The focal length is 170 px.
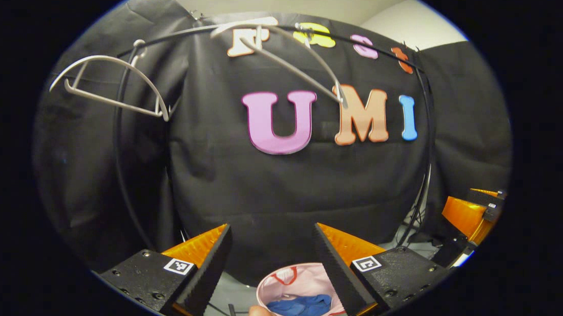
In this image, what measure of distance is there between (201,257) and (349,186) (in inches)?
29.13

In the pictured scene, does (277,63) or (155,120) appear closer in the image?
(155,120)

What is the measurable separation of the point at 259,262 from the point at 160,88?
102.4cm

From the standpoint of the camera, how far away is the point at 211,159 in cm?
63.3

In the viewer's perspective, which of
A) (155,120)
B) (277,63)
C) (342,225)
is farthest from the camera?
(342,225)

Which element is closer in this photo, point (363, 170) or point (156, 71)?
point (156, 71)

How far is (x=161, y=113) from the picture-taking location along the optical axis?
489 millimetres

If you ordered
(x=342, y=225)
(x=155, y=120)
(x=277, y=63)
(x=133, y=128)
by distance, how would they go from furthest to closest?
(x=342, y=225) → (x=277, y=63) → (x=155, y=120) → (x=133, y=128)

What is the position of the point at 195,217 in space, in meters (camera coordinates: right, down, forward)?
(-0.379, 0.308, 0.610)

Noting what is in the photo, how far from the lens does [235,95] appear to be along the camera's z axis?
2.017 ft

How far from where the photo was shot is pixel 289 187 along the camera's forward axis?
0.690 m

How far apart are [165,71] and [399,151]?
1177 mm

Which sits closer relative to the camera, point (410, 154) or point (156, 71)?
point (156, 71)

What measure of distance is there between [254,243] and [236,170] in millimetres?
405

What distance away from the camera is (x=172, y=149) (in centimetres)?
58.7

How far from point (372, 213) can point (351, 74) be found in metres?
0.771

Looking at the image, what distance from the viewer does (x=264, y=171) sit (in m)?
0.677

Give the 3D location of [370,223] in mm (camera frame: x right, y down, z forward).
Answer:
(460, 384, 678)

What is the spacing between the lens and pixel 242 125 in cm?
64.7

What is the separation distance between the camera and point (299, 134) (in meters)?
0.665

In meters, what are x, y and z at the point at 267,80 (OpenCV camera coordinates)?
(-0.056, -0.369, 0.608)

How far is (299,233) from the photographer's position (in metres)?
0.693

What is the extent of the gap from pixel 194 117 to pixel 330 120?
0.582 m
